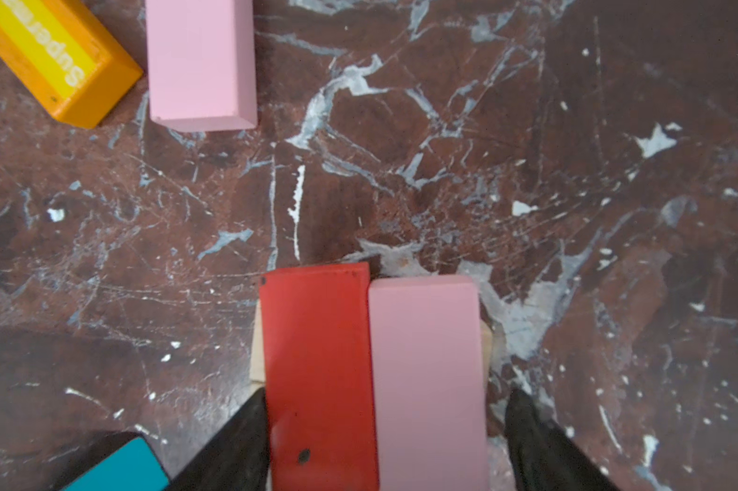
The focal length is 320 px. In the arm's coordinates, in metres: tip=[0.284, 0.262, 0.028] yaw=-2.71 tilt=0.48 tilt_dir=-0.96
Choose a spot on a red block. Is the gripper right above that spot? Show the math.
Red block: pixel (317, 366)
Spot straight below the gripper: (382, 403)
Gap right in the picture ≈ -0.017 m
Gap up in the picture ≈ 0.014 m
Picture right, in the arm's axes = (cos(yaw), sin(yaw)) = (cos(-2.71), sin(-2.71)) = (-0.908, -0.418)
Picture up, in the arm's axes = (-sin(yaw), cos(yaw)) = (0.418, -0.908)
Move = gap right × picture right + gap up × picture up = -0.017 × (-0.908, -0.418) + 0.014 × (0.418, -0.908) = (0.021, -0.006) m
Goal = tip + move = (0.284, 0.262) + (0.021, -0.006) = (0.305, 0.256) m
Distance to move = √(0.021² + (-0.006)²) = 0.022 m
Lined up (within 0.02 m)? 0.022 ≥ 0.02, so no
